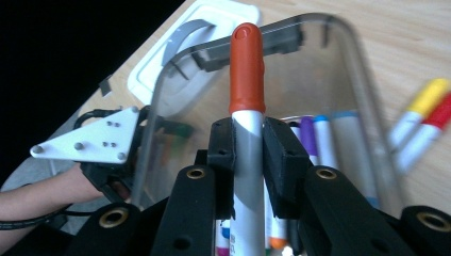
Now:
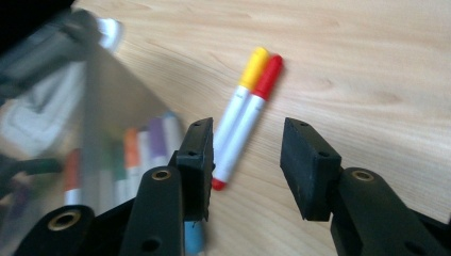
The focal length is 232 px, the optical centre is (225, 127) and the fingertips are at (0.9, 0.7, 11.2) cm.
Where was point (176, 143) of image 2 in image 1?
[329, 144]
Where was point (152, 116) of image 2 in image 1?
[304, 114]
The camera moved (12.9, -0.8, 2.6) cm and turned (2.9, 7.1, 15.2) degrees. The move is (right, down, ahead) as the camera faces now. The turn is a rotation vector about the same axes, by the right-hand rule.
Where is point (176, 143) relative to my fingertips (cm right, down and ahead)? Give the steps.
In image 1: (329, 144)
Lens distortion: small
With the camera's turn undone = (329, 144) rotated by (-2.9, -7.1, -15.2) degrees = (299, 132)
Disparity in x = 299 - 176 = 123 px
Pixels from centre = 299 - 225 = 74 px
Depth = (focal length * move right - pixels from centre * move ahead) / disparity = (232 * 12.9 - 74 * 2.6) / 123 = (2992.8 - 192.4) / 123 = 2800.4 / 123 = 22.8 cm
Right of the camera = (x - centre x) * depth / focal length = (176 - 225) * 22.8 / 232 = -4.8 cm
Down from the camera = (y - centre y) * depth / focal length = (143 - 127) * 22.8 / 232 = 1.6 cm
From the fingertips = (right, down, depth) - fingertips = (-4.8, 1.6, 22.8) - (0.9, 0.7, 11.2) = (-5.7, 0.9, 11.6) cm
Would closing now pinch that exact spot? no
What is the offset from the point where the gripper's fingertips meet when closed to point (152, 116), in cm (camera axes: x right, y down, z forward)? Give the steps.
In image 1: (304, 114)
Lens distortion: small
With the camera's turn undone = (304, 114) rotated by (-2.9, -7.1, -15.2) degrees = (269, 110)
Disparity in x = 269 - 152 = 117 px
Pixels from centre = 269 - 225 = 44 px
Depth = (focal length * move right - pixels from centre * move ahead) / disparity = (232 * 12.9 - 44 * 2.6) / 117 = (2992.8 - 114.4) / 117 = 2878.4 / 117 = 24.6 cm
Right of the camera = (x - centre x) * depth / focal length = (152 - 225) * 24.6 / 232 = -7.7 cm
Down from the camera = (y - centre y) * depth / focal length = (116 - 127) * 24.6 / 232 = -1.2 cm
From the fingertips = (right, down, depth) - fingertips = (-7.7, -1.2, 24.6) - (0.9, 0.7, 11.2) = (-8.6, -1.9, 13.4) cm
Would closing now pinch that exact spot? no
